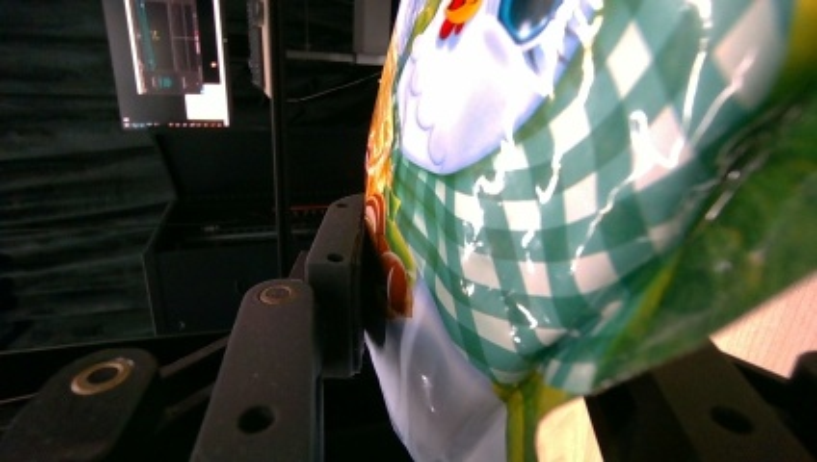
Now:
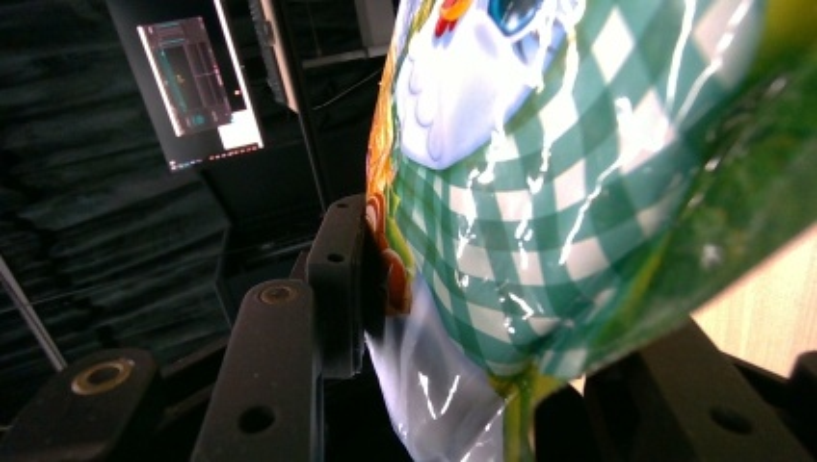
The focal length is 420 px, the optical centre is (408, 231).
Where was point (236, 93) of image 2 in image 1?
[212, 65]
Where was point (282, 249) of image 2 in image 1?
[226, 234]
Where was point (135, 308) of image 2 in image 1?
[48, 266]
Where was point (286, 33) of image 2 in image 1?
[275, 18]
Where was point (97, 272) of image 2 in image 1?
[11, 218]
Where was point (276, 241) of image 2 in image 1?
[221, 225]
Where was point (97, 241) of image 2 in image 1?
[20, 184]
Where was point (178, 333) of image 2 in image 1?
[90, 302]
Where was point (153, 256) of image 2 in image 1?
[82, 214]
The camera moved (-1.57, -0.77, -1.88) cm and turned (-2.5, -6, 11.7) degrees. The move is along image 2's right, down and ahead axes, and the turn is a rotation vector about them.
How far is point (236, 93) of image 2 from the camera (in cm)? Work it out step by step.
In image 1: (212, 65)
Lens distortion: small
Without the rotation = (212, 65) rotated by (2.5, 6, -11.7) degrees = (230, 90)
Shift in x = 230 - 236 = -6 px, too small to triangulate
Estimated depth ≈ 170.3 cm
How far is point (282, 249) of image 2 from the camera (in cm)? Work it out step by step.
In image 1: (226, 234)
Lens distortion: small
Without the rotation = (226, 234) rotated by (2.5, 6, -11.7) degrees = (278, 247)
Shift in x = 278 - 282 = -4 px, too small to triangulate
Estimated depth ≈ 201.5 cm
